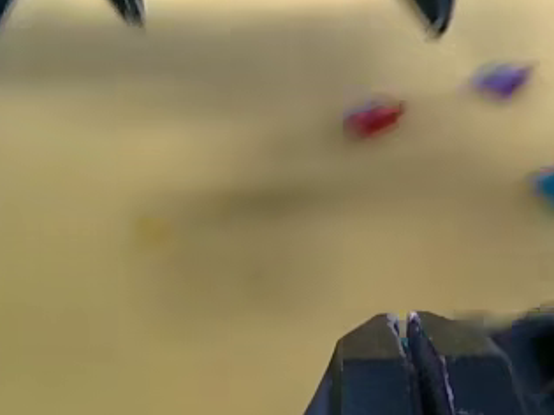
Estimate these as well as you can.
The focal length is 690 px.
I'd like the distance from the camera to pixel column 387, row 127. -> About 243 millimeters.
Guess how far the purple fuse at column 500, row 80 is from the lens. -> About 256 millimeters.
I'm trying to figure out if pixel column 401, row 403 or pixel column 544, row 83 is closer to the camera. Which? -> Pixel column 401, row 403.
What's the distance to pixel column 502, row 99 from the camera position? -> About 247 millimeters.
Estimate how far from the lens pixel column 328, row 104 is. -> About 258 millimeters.
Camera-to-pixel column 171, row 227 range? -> About 217 millimeters.
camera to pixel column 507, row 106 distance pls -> About 243 millimeters.
